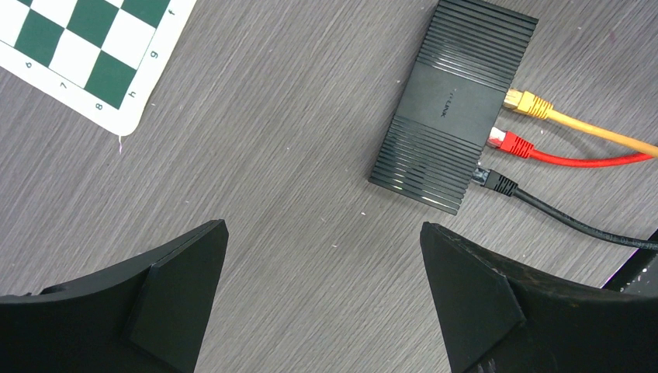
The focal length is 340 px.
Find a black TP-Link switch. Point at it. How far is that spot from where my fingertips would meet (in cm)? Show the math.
Where the fingertips would meet: at (321, 228), depth ~ 14.9 cm
Black TP-Link switch: at (478, 35), depth ~ 22.0 cm
Ahead = object depth - fingertip depth = 22.0 - 14.9 = 7.1 cm
Right of the fingertips ~ 10.2 cm
Down from the fingertips ~ -11.9 cm
Distance = sqrt(ahead**2 + right**2 + down**2) = sqrt(7.1**2 + 10.2**2 + (-11.9)**2) = 17.2 cm
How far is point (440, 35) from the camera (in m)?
0.224
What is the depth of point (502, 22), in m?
0.218
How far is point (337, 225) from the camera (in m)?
0.266
